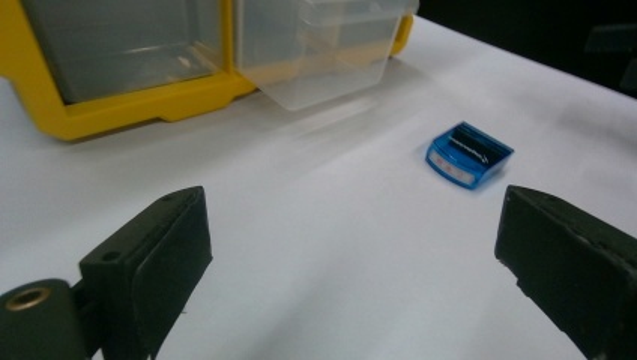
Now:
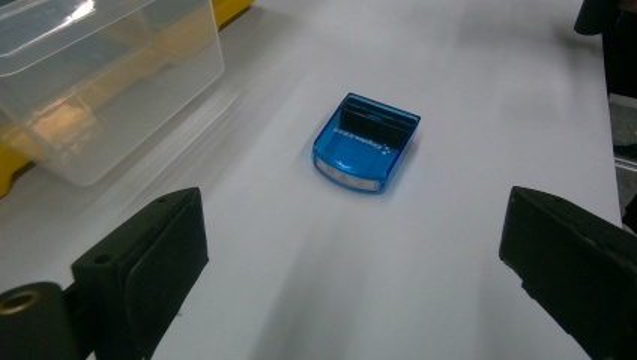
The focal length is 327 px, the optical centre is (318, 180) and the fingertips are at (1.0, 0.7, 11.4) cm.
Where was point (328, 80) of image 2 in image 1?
[443, 115]
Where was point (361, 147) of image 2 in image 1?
[467, 153]
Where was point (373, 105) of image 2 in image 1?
[479, 134]
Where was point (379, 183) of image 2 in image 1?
[474, 179]
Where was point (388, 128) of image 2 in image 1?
[488, 149]
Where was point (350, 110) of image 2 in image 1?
[462, 131]
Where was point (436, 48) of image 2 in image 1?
[535, 123]
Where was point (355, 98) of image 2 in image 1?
[467, 126]
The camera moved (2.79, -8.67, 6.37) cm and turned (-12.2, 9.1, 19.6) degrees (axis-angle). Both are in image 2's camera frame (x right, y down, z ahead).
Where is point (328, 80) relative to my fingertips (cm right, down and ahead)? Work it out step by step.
Same point in image 1: (443, 115)
Lens distortion: small
With the camera's turn undone = (443, 115) rotated by (12.2, -9.1, -19.6) degrees = (353, 12)
Parallax in y = 12 - 80 = -68 px
Pixels from centre = 12 - 180 = -168 px
Depth = (focal length · move down - pixels from centre · move ahead) / parallax = (327 · (-8.67) - (-168) · 6.37) / (-68) = (-2835.09 - (-1070.16)) / (-68) = -1764.93 / (-68) = 26.0 cm
Right of the camera = (x - centre x) · depth / focal length = (328 - 318) · 26.0 / 327 = 0.8 cm
Down from the camera = (y - centre y) · depth / focal length = (80 - 180) · 26.0 / 327 = -8.0 cm
From the fingertips = (right, down, depth) - fingertips = (0.8, -8.0, 26.0) - (1.0, 0.7, 11.4) = (-0.2, -8.7, 14.6) cm
Would closing now pinch that exact spot? no
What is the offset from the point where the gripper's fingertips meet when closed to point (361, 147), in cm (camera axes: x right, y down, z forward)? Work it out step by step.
Same point in image 1: (467, 153)
Lens distortion: small
With the camera's turn undone = (467, 153) rotated by (12.2, -9.1, -19.6) degrees = (386, 45)
Parallax in y = 45 - 147 = -102 px
Pixels from centre = 45 - 180 = -135 px
Depth = (focal length · move down - pixels from centre · move ahead) / parallax = (327 · (-8.67) - (-135) · 6.37) / (-102) = (-2835.09 - (-859.95)) / (-102) = -1975.14 / (-102) = 19.4 cm
Right of the camera = (x - centre x) · depth / focal length = (361 - 318) · 19.4 / 327 = 2.6 cm
Down from the camera = (y - centre y) · depth / focal length = (147 - 180) · 19.4 / 327 = -2.0 cm
From the fingertips = (right, down, depth) - fingertips = (2.6, -2.0, 19.4) - (1.0, 0.7, 11.4) = (1.6, -2.7, 8.0) cm
Would closing now pinch that exact spot? no
